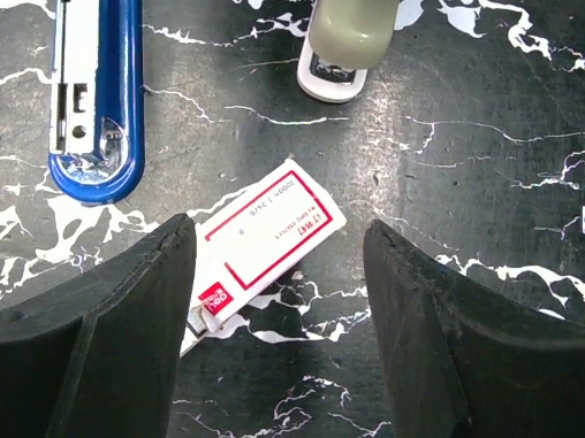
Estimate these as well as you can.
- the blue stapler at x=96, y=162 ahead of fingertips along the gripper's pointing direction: 0.042 metres
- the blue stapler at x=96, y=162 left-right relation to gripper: left
